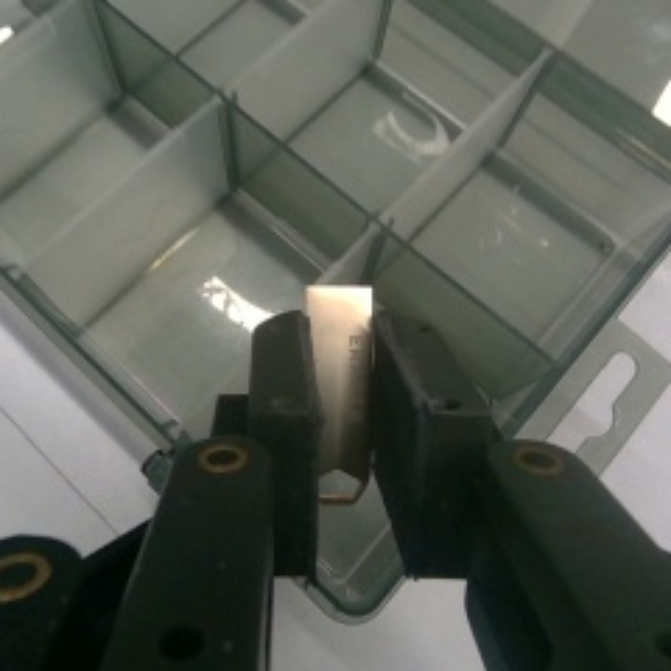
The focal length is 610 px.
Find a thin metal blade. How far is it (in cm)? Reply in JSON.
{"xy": [336, 367], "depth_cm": 9.6}
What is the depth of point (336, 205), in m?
0.141
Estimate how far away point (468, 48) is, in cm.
19.6
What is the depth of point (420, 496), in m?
0.073
